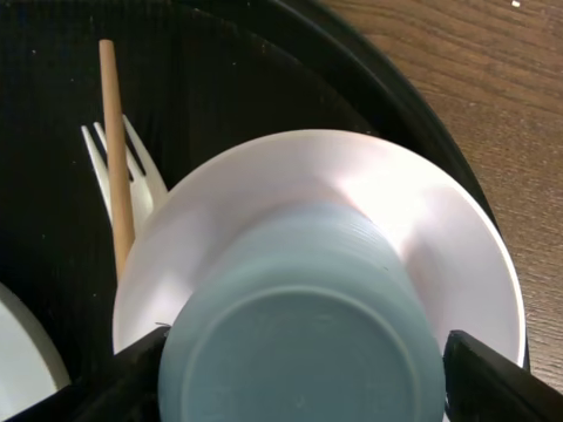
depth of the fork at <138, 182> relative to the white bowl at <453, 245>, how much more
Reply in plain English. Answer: 39 mm.
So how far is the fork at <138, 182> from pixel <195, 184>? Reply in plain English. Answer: 49 mm
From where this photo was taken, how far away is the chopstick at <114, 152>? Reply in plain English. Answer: Estimated at 145 mm.
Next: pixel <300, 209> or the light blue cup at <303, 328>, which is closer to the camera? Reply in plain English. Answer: Going with the light blue cup at <303, 328>.
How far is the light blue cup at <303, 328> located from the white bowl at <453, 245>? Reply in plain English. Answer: Straight line: 63 mm.
